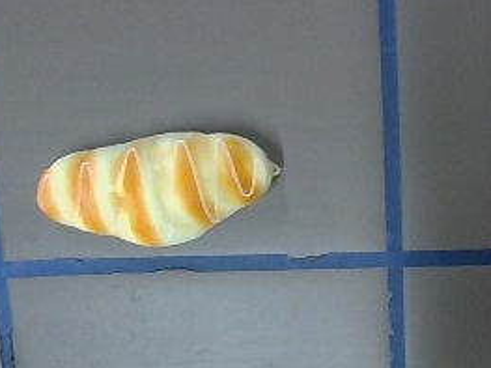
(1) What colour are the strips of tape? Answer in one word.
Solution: Blue
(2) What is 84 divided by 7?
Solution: It is 12
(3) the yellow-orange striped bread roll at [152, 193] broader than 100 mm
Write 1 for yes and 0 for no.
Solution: 0
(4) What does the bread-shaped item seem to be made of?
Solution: Soft foam or plastic
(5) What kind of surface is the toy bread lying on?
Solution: It is lying on a flat grey surface marked with strips of tape.
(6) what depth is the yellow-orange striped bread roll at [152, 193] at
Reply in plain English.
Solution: 480 mm.
